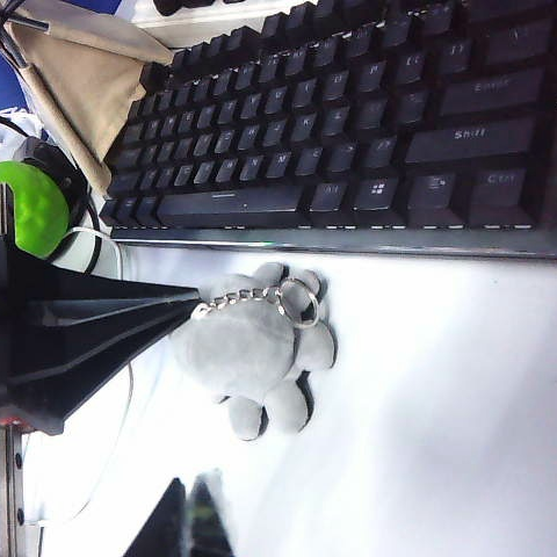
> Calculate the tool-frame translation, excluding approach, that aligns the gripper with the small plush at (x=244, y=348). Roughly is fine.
1 cm right; 6 cm down.
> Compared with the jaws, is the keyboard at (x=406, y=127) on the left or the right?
Right.
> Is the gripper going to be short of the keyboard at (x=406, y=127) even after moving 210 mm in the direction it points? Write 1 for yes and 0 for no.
0
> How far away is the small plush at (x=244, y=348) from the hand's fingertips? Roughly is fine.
13 cm.
